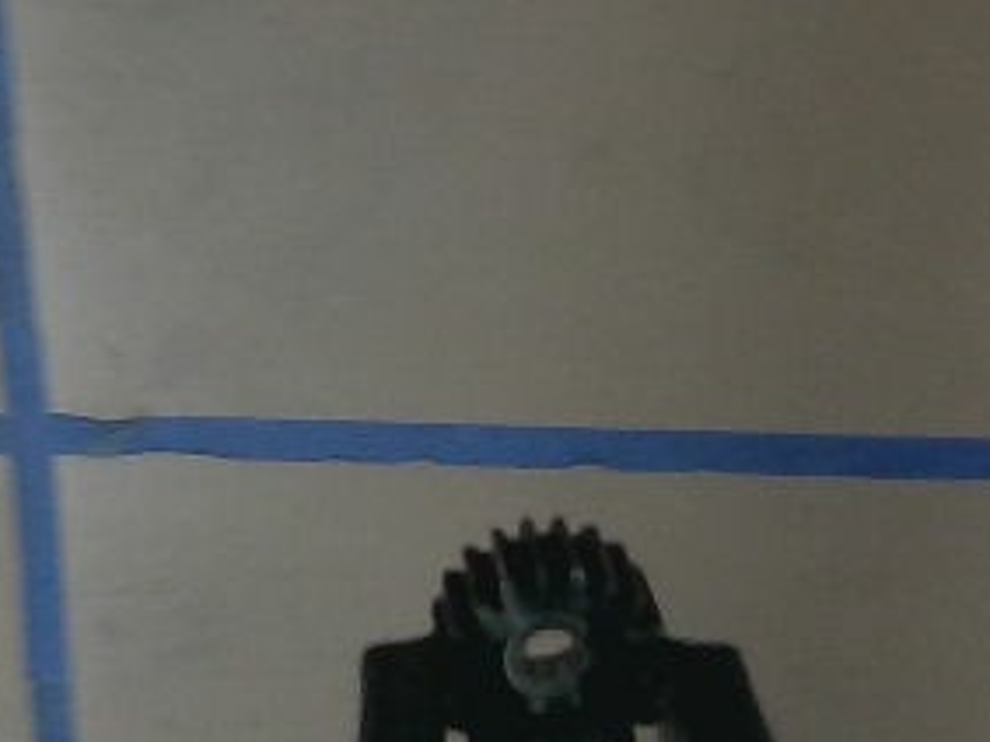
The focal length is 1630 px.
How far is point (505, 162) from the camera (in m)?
0.335
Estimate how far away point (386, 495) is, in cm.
35.8
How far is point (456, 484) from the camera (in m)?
0.356
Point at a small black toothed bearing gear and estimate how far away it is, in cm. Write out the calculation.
Location: (543, 617)
Edge pixels: (441, 658), (660, 636)
Span in pixels = √((660 - 441)² + (658 - 636)²) = 220 px
Physical span ≈ 2.3 cm
Distance from the camera = focal length · physical span / span in pixels = 1630 · 2.3 / 220 = 17.0 cm
